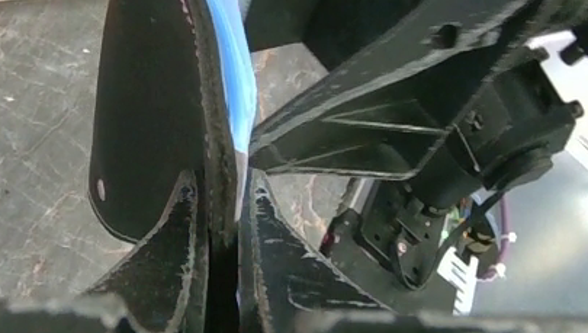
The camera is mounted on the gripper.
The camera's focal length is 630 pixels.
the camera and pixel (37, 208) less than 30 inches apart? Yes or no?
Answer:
Yes
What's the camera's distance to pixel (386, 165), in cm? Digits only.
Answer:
23.4
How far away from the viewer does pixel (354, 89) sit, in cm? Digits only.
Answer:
19.2
